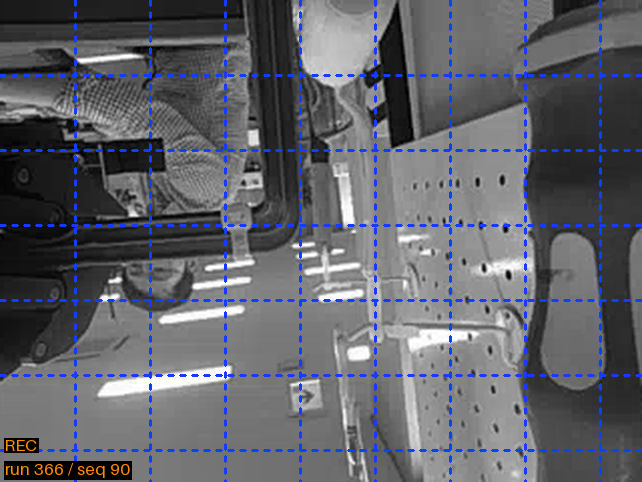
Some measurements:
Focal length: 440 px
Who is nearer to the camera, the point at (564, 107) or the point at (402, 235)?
point at (564, 107)
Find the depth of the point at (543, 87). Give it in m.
0.075
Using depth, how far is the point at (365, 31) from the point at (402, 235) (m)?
0.278
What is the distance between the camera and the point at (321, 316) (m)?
4.158
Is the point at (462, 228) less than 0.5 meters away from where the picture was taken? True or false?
True.
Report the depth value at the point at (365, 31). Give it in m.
0.204
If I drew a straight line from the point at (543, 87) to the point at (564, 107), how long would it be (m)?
0.005
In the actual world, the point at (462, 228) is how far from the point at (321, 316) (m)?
3.906
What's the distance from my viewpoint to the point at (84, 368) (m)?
3.950
